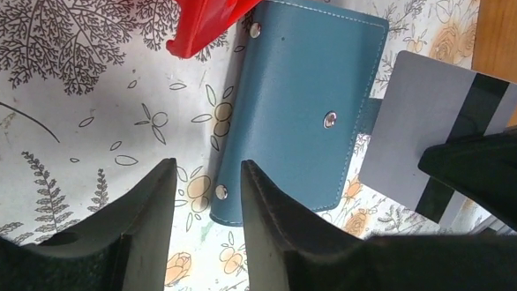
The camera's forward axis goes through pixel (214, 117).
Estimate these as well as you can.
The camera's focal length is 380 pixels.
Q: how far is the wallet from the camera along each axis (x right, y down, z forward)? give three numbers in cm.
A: (4.1, -0.5, 17.3)
